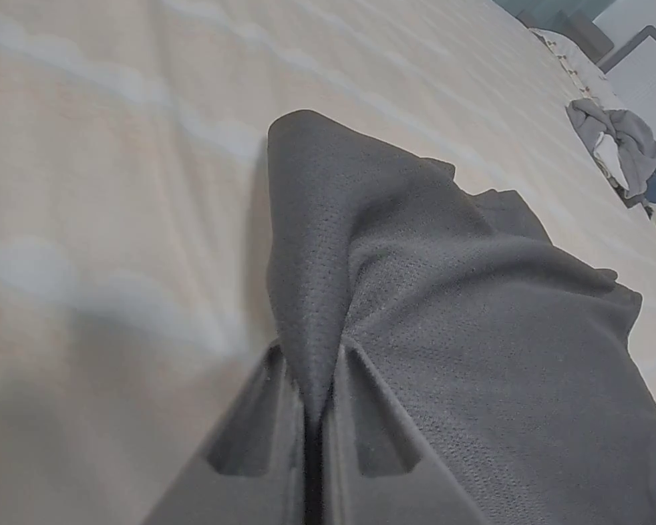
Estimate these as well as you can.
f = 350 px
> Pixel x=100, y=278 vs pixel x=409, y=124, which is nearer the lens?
pixel x=100, y=278
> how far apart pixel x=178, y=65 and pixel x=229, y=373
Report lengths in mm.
117
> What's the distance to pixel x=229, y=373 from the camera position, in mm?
98
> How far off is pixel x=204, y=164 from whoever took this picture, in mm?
113
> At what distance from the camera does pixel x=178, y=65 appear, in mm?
118
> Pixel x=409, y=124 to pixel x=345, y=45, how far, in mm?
70
